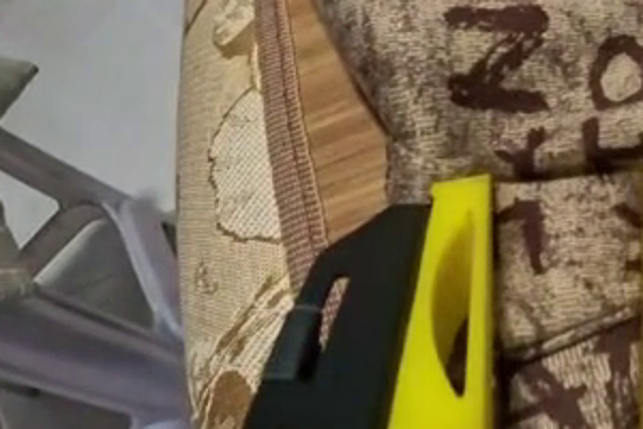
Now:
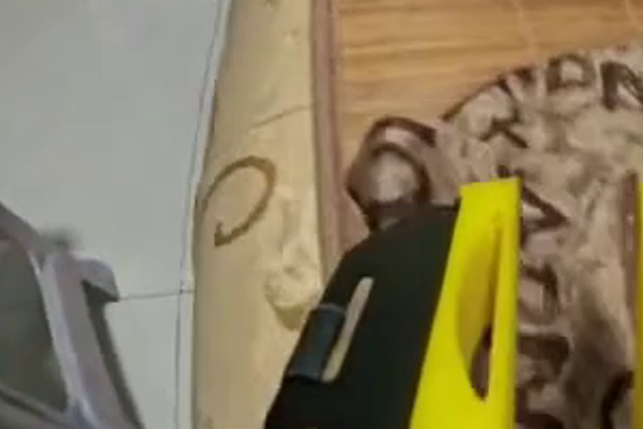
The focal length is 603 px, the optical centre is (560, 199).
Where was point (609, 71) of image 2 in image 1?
out of view
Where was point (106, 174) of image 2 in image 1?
[174, 134]
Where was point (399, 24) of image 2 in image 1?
out of view
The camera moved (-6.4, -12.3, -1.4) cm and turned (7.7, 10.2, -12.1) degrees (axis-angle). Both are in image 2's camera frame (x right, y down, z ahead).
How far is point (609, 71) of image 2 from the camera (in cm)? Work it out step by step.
Match in image 1: out of view, so can't triangulate
Depth by eye ≈ 32.9 cm
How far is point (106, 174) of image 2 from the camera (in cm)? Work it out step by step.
Match in image 1: (174, 134)
Lens distortion: too large to triangulate
Depth by eye ≈ 89.6 cm
